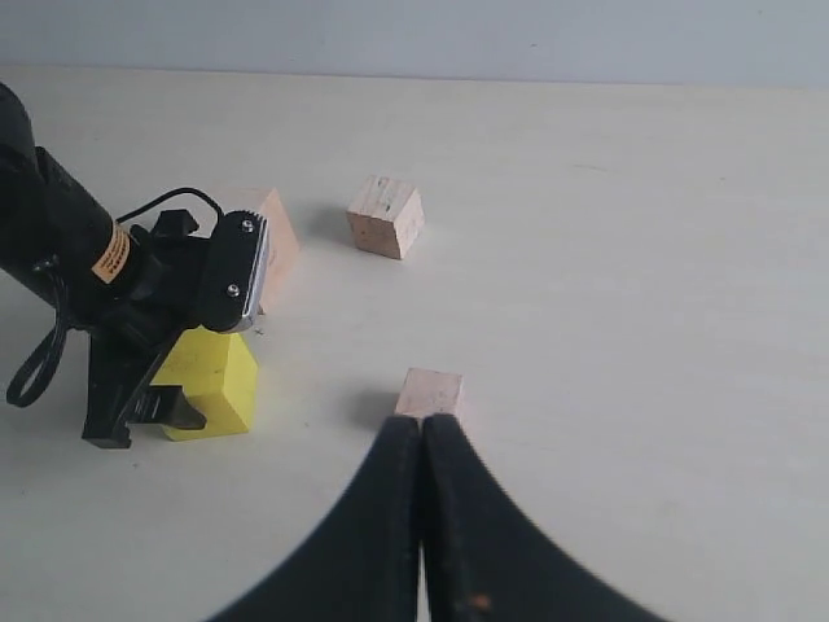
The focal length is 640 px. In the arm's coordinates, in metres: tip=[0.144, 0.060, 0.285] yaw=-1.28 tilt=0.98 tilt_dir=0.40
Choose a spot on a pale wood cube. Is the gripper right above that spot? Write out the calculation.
Pale wood cube: at (386, 219)
Spot straight below the gripper: below the picture
Gap right in the picture ≈ -0.064 m
Gap up in the picture ≈ 0.317 m
Picture right, in the arm's axes = (cos(yaw), sin(yaw)) = (cos(-1.28), sin(-1.28)) = (0.287, -0.958)
Picture up, in the arm's axes = (-sin(yaw), cos(yaw)) = (0.958, 0.287)
Move = gap right × picture right + gap up × picture up = -0.064 × (0.287, -0.958) + 0.317 × (0.958, 0.287) = (0.285, 0.152) m
New position = tip + move = (0.144, 0.060) + (0.285, 0.152) = (0.429, 0.212) m
Length of the move = √(0.285² + 0.152²) = 0.323 m
Lined up (within 0.02 m)? 0.323 ≥ 0.02, so no
